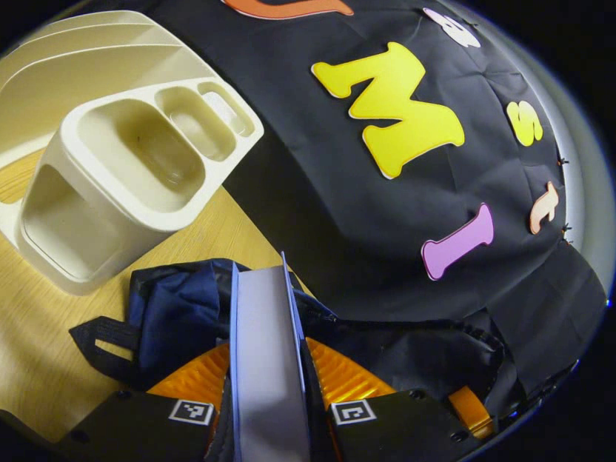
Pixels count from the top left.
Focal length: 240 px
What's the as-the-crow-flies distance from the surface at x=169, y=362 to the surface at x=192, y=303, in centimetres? 7.3 cm
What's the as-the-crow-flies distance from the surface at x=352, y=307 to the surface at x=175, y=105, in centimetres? 68.5 cm
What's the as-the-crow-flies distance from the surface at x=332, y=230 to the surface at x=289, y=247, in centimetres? 12.2 cm
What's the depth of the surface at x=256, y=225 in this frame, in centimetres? 56.1 cm
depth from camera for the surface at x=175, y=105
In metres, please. 0.161 m
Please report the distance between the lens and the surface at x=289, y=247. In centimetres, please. 59.6 cm
